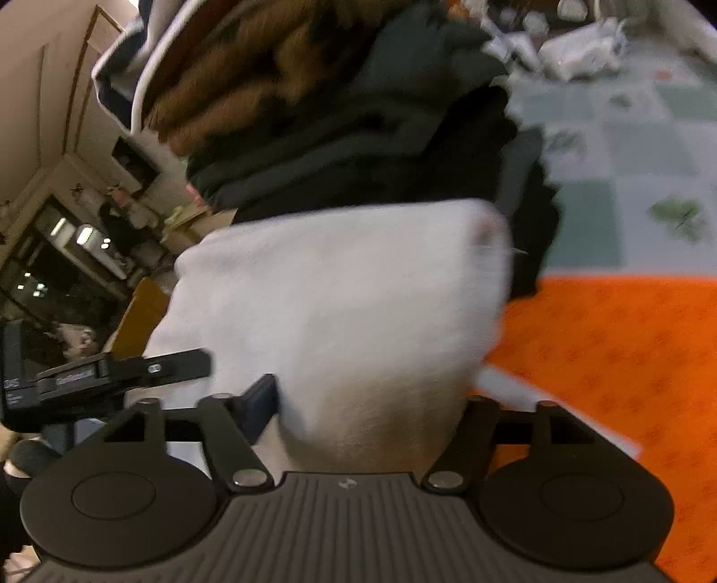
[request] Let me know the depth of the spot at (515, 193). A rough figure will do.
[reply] 19 cm
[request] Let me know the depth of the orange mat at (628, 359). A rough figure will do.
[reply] 15 cm
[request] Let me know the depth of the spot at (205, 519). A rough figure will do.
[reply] 4 cm
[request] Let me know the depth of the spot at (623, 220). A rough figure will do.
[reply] 19 cm
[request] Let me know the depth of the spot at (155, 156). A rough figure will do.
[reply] 268 cm
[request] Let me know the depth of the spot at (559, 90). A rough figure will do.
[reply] 32 cm
